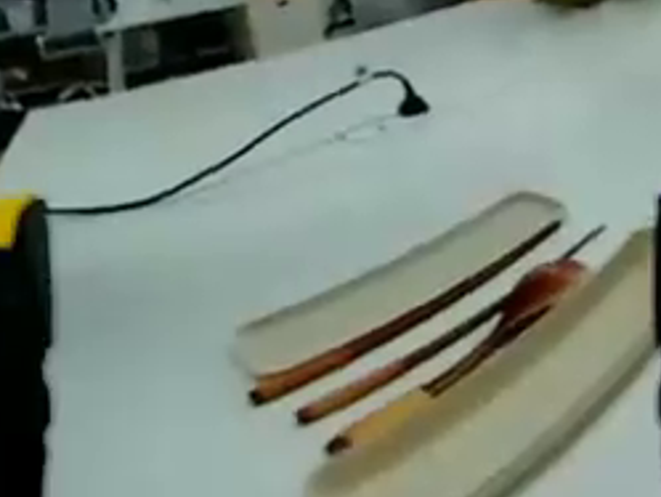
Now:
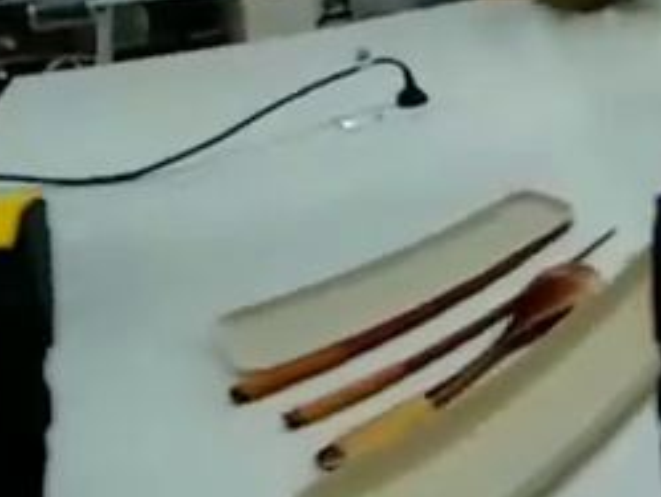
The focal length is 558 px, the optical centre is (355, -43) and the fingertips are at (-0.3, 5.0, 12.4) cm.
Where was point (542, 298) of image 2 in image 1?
[531, 295]
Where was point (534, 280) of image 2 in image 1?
[525, 278]
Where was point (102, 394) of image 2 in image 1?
[124, 403]
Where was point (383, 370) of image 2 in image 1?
[385, 367]
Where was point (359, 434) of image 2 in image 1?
[363, 425]
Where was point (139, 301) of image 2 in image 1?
[162, 316]
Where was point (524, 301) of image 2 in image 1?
[514, 298]
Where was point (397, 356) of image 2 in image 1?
[398, 354]
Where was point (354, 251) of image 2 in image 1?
[359, 259]
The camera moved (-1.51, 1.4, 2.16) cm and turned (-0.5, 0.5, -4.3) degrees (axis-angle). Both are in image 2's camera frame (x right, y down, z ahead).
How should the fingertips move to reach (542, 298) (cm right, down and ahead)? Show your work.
In image 1: (531, 295)
Lens distortion: too large to triangulate
Depth ≈ 23.5 cm
Right of the camera ≈ 9.6 cm
Down from the camera ≈ 17.5 cm
From the fingertips = (right, down, depth) - fingertips = (9.6, 17.5, 23.5) - (-0.3, 5.0, 12.4) = (9.9, 12.5, 11.1) cm
If I closed now, would that point be between the fingertips? no
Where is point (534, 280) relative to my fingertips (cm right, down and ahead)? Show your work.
In image 1: (525, 278)
Lens distortion: too large to triangulate
Depth ≈ 25.4 cm
Right of the camera ≈ 9.7 cm
Down from the camera ≈ 17.5 cm
From the fingertips = (right, down, depth) - fingertips = (9.7, 17.5, 25.4) - (-0.3, 5.0, 12.4) = (10.0, 12.5, 13.0) cm
If I closed now, would that point be between the fingertips? no
